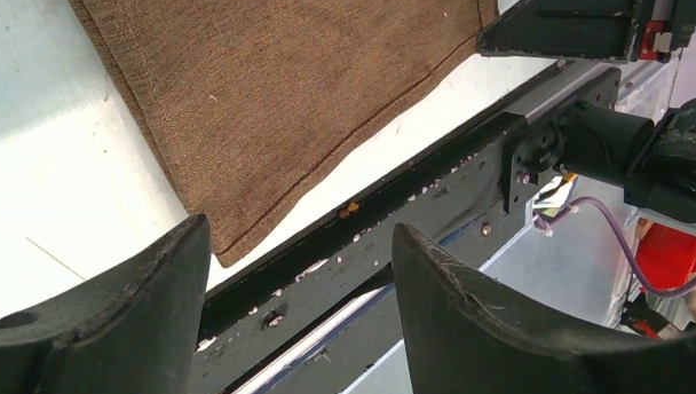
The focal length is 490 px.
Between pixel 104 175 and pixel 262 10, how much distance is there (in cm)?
9.6

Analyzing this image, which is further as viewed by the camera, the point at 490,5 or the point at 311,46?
the point at 490,5

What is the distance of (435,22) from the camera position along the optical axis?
295 mm

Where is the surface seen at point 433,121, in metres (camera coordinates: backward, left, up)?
(-0.333, -0.056, 0.050)

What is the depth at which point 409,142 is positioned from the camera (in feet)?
1.059

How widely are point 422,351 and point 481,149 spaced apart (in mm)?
294

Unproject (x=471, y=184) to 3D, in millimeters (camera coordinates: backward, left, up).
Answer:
(-393, -95, 10)

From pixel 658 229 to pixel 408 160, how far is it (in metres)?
0.659

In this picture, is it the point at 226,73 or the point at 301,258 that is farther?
the point at 301,258

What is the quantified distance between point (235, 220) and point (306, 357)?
0.132 metres

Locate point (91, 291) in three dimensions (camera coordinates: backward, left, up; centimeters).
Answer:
(-8.9, 4.8, -1.8)

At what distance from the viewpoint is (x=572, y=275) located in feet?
2.149

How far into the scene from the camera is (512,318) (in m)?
0.080

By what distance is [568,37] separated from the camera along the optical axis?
0.905 ft

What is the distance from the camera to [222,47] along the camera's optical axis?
0.650 ft

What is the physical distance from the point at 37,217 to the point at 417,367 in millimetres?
148

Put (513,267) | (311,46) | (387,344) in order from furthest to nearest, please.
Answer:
1. (513,267)
2. (387,344)
3. (311,46)

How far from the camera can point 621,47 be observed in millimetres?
267

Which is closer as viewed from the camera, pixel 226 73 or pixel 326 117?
pixel 226 73

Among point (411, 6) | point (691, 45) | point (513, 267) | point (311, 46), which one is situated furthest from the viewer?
point (691, 45)

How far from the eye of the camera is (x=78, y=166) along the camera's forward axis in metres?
0.180

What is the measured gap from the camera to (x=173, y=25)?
0.180 m

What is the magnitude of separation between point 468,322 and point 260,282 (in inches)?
8.15
